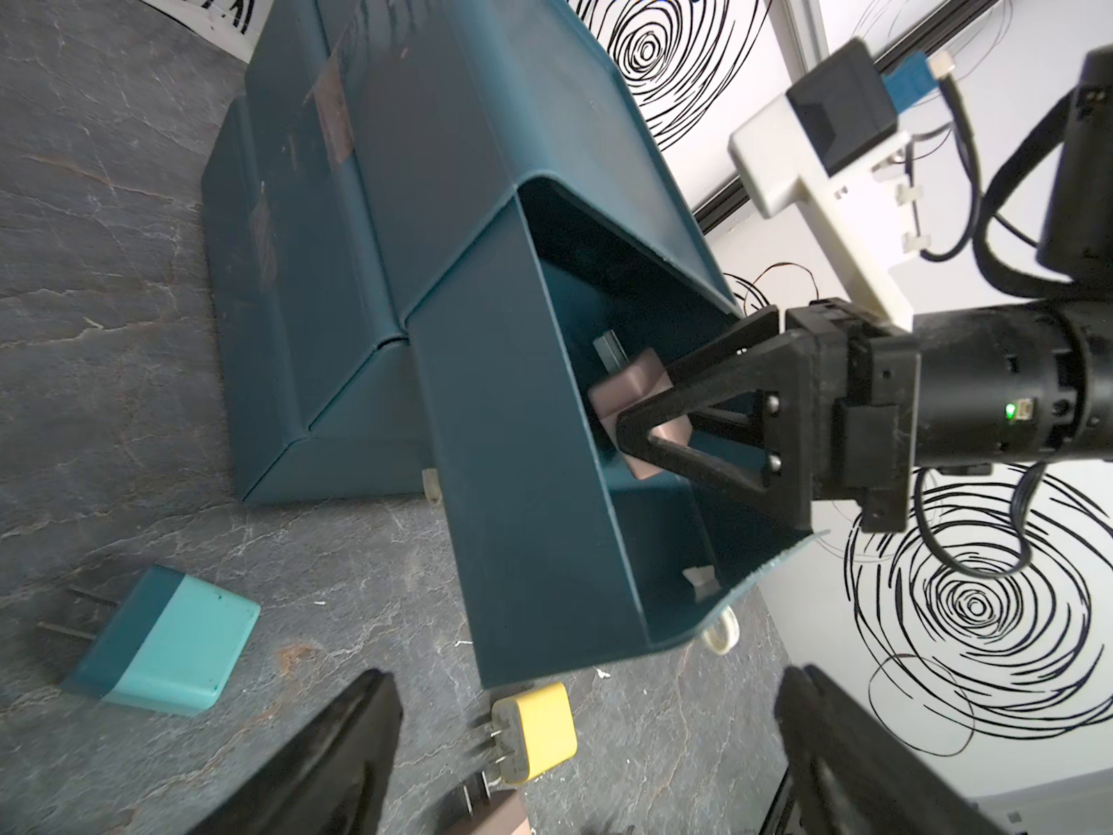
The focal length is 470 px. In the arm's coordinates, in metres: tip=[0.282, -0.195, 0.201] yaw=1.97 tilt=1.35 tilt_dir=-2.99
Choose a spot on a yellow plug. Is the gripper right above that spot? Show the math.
Yellow plug: pixel (530, 717)
Going straight down, the gripper lands at: (231, 797)
Offset right in the picture ≈ 0.135 m
Offset up in the picture ≈ 0.046 m
Picture right, in the arm's axes = (cos(yaw), sin(yaw)) = (cos(1.97), sin(1.97)) = (-0.389, 0.921)
Picture up, in the arm's axes = (-sin(yaw), cos(yaw)) = (-0.921, -0.389)
Move = offset right × picture right + offset up × picture up = 0.135 × (-0.389, 0.921) + 0.046 × (-0.921, -0.389) = (-0.095, 0.106) m
New position = tip + move = (0.282, -0.195) + (-0.095, 0.106) = (0.187, -0.089) m
Distance to move = √((-0.095)² + 0.106²) = 0.142 m
Lined up (within 0.02 m)? 0.142 ≥ 0.02, so no
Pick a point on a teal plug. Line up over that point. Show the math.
Teal plug: pixel (158, 662)
Going straight down, the gripper lands at: (231, 797)
Offset right in the picture ≈ -0.049 m
Offset up in the picture ≈ 0.030 m
Picture right, in the arm's axes = (cos(yaw), sin(yaw)) = (cos(1.97), sin(1.97)) = (-0.389, 0.921)
Picture up, in the arm's axes = (-sin(yaw), cos(yaw)) = (-0.921, -0.389)
Move = offset right × picture right + offset up × picture up = -0.049 × (-0.389, 0.921) + 0.030 × (-0.921, -0.389) = (-0.009, -0.057) m
New position = tip + move = (0.282, -0.195) + (-0.009, -0.057) = (0.273, -0.252) m
Distance to move = √((-0.009)² + (-0.057)²) = 0.058 m
Lined up already (within 0.02 m)? 0.058 ≥ 0.02, so no
